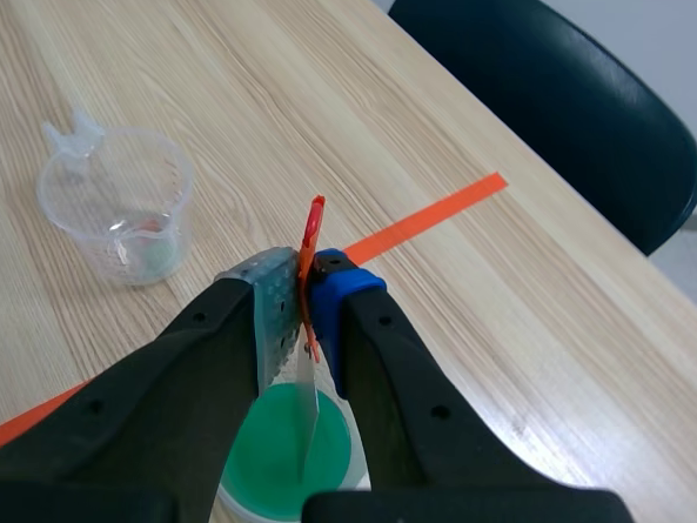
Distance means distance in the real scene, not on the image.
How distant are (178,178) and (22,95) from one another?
0.23 meters

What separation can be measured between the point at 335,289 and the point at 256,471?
226mm

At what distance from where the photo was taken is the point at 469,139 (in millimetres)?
496

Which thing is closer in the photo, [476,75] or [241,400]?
[241,400]

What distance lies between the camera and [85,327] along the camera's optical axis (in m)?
0.33

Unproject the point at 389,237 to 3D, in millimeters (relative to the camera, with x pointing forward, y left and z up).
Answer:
(413, -37, 21)

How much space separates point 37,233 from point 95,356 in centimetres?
12.0

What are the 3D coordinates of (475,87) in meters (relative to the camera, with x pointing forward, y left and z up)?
(0.554, -0.154, 0.212)

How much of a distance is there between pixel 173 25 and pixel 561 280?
497 mm

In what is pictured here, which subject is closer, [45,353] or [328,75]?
[45,353]

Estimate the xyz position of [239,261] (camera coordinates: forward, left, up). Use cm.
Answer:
(37.9, 9.0, 0.0)

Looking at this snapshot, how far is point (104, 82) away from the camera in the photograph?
1.490 ft

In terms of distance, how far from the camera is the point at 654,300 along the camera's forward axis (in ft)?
1.41

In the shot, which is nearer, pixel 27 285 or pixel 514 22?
pixel 27 285

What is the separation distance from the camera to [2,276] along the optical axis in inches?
13.40

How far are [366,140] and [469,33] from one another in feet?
0.70

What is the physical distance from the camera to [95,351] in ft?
1.06

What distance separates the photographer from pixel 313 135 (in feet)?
1.52

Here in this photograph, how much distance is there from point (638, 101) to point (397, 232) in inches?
11.81

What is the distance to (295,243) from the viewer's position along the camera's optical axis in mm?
396

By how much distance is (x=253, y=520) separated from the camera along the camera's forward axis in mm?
276

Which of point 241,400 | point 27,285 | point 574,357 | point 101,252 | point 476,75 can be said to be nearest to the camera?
point 241,400

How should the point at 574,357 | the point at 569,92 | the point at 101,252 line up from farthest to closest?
the point at 569,92 → the point at 574,357 → the point at 101,252
